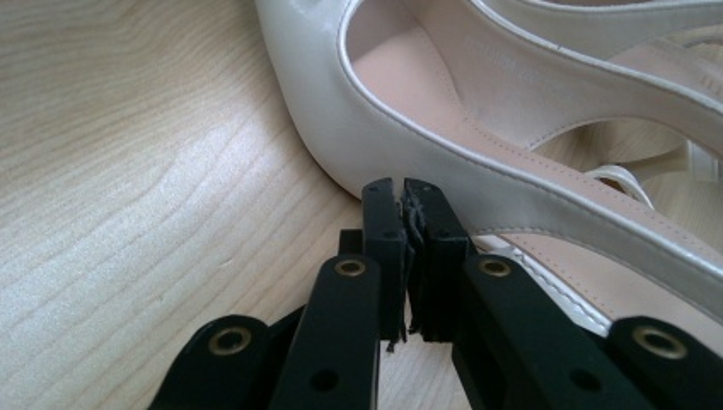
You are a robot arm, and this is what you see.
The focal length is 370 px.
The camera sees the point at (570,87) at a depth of 12.1 cm.
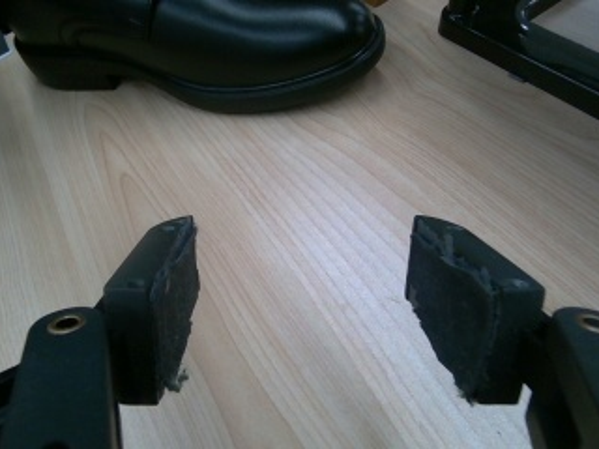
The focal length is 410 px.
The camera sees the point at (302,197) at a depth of 22.4 cm.
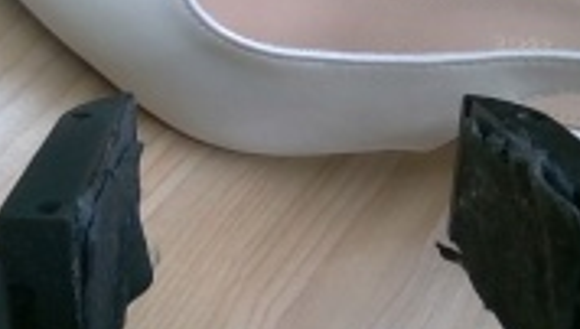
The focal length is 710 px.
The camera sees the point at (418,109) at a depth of 16.0 cm.
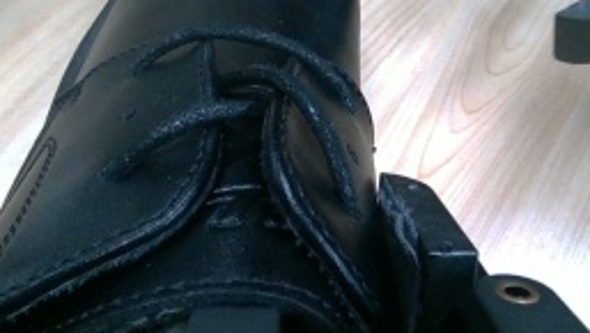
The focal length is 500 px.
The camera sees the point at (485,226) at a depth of 21.7 cm.
